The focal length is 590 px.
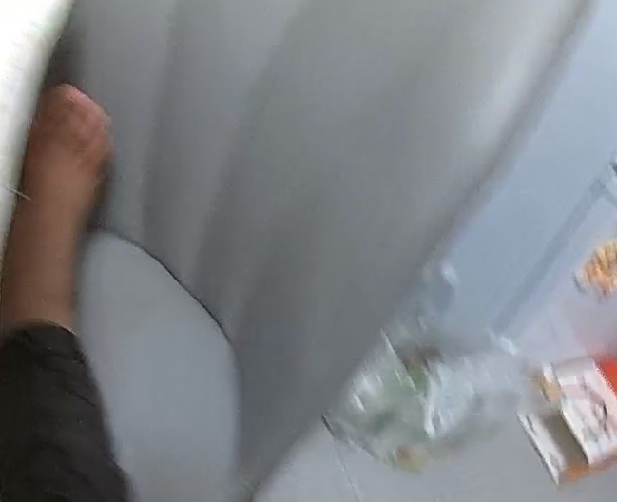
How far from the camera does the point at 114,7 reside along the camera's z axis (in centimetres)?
50.2

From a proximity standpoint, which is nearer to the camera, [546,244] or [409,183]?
[409,183]

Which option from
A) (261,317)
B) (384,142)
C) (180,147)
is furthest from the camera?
(180,147)

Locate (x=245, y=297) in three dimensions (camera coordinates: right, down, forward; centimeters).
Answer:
(-5.6, 3.9, 51.7)

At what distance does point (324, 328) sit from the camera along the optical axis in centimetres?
38.0

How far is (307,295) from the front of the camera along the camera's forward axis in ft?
1.336

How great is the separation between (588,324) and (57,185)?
936 mm

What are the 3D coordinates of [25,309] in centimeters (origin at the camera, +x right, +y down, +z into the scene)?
(-22.6, 3.4, 42.5)

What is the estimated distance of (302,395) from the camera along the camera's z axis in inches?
15.49

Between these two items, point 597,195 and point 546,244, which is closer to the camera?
point 597,195

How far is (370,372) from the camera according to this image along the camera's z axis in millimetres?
912

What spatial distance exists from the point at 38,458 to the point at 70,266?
7.31 inches

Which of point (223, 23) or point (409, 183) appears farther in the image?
point (223, 23)

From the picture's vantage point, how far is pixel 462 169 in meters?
0.298

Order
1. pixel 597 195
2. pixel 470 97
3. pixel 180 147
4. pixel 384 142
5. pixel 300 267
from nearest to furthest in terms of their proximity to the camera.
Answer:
pixel 470 97, pixel 384 142, pixel 300 267, pixel 180 147, pixel 597 195

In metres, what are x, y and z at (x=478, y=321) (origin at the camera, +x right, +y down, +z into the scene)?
(0.311, 0.126, 1.036)

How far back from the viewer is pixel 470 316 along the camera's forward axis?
1054 millimetres

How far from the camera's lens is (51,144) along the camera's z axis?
0.457m

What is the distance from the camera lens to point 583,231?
81.9 cm

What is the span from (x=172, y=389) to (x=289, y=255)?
0.162 m

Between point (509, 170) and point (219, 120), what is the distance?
611 mm

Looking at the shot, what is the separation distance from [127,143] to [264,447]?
0.324m

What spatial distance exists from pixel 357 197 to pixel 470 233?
73.4cm
